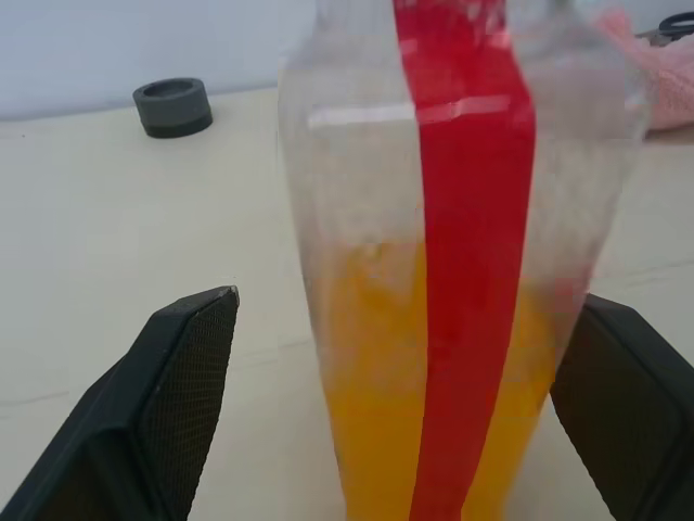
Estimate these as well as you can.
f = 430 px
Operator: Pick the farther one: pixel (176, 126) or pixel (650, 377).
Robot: pixel (176, 126)
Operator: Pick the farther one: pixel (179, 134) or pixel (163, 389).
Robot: pixel (179, 134)
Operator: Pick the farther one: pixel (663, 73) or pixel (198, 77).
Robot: pixel (198, 77)
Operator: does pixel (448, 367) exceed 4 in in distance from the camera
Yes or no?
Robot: no
